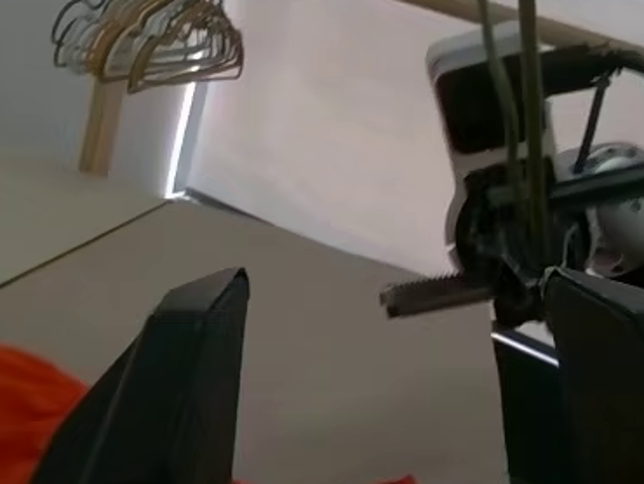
Input: Report the depth value at the point at x=502, y=44. Use metres. No need to be exact.
Output: Roughly 0.28 m.
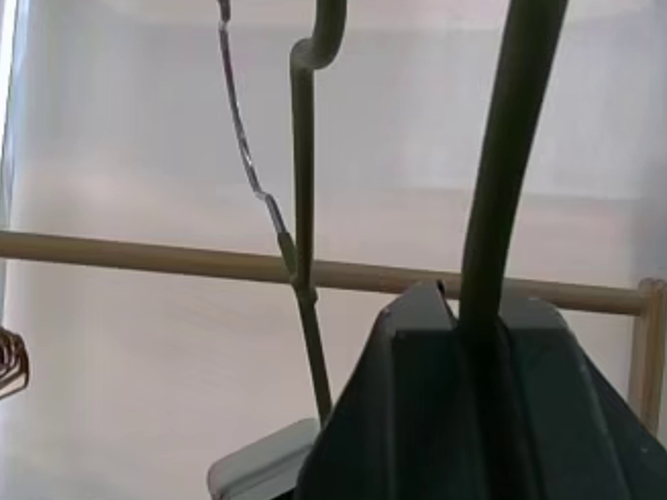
Input: Report the depth value at the point at x=84, y=260. Use metres. No need to be exact.
Output: Roughly 0.80 m.
